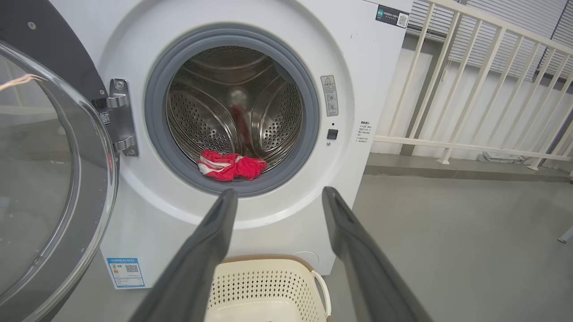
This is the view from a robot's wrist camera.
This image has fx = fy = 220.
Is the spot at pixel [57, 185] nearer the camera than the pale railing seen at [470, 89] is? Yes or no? yes
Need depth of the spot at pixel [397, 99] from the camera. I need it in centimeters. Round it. 148 cm
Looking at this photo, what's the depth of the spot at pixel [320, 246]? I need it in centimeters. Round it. 59 cm
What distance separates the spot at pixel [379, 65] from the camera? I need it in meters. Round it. 0.41 m
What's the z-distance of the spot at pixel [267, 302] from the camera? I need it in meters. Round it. 0.58 m
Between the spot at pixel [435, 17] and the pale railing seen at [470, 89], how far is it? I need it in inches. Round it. 24 in
